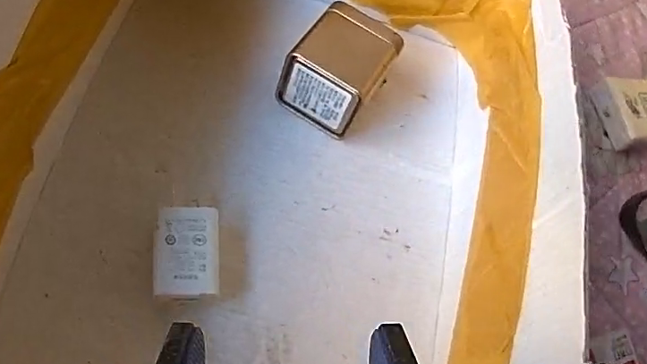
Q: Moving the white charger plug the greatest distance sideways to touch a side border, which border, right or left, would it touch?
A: right
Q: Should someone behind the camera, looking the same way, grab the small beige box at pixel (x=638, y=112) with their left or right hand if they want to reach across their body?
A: left
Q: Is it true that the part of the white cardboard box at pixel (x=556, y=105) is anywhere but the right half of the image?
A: no
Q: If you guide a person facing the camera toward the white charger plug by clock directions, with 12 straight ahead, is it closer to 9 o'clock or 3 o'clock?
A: 3 o'clock
